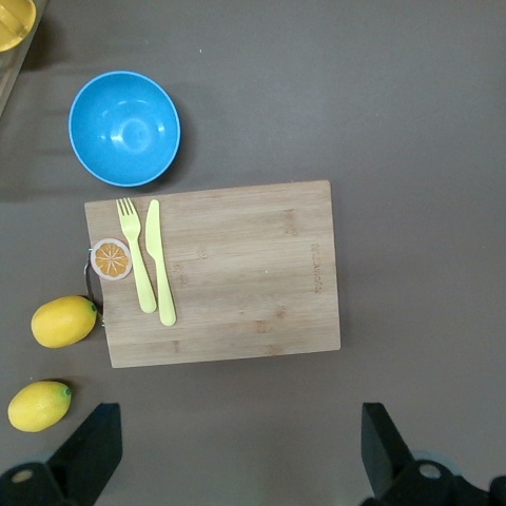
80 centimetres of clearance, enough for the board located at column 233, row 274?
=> Yep
